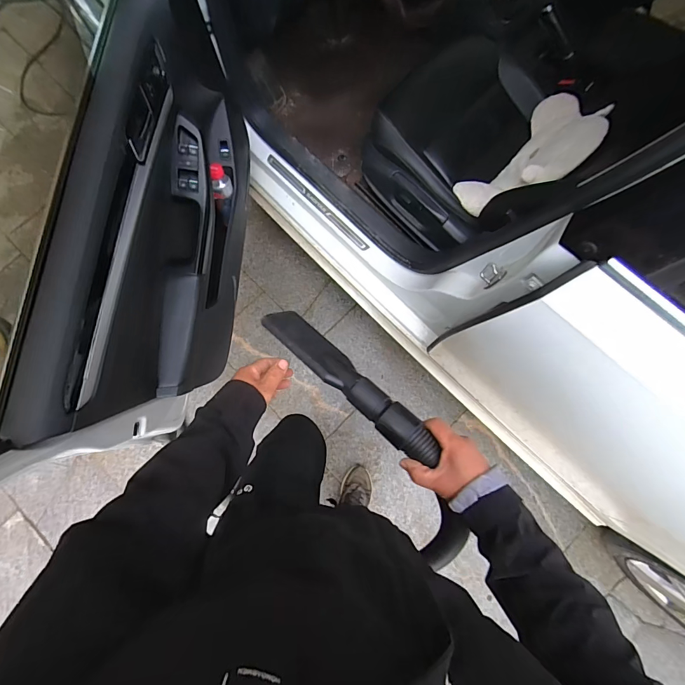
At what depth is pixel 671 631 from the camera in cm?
131.1

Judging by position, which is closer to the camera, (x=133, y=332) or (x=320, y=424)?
(x=133, y=332)

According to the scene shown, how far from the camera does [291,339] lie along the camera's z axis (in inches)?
23.55

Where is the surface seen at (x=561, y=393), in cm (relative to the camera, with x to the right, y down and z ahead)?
(51.0, 11.9, 86.9)

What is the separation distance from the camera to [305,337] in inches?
23.85

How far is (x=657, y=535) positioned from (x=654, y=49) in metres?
1.221

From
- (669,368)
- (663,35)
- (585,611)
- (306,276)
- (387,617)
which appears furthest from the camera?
(306,276)

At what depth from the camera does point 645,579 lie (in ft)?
3.889

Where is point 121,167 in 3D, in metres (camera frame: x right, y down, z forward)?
(-0.348, -0.275, 0.586)

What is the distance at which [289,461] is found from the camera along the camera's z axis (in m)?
0.729

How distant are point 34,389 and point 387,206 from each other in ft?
3.354

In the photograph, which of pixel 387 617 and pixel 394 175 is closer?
pixel 387 617

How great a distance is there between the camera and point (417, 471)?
1.649 feet

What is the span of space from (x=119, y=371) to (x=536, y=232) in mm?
790

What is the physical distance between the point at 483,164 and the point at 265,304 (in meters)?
0.943

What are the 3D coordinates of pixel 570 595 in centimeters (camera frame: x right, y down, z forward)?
(24.9, 27.6, 40.7)

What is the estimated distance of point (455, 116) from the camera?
115.2 centimetres

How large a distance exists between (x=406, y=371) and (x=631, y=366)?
0.861 meters

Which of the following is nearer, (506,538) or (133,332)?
(506,538)

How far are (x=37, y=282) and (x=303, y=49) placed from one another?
126.6cm

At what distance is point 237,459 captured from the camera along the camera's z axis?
50.7cm

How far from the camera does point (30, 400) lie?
474mm

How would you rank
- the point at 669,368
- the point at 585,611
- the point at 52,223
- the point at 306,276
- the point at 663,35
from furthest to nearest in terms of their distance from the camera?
the point at 306,276 → the point at 663,35 → the point at 669,368 → the point at 52,223 → the point at 585,611
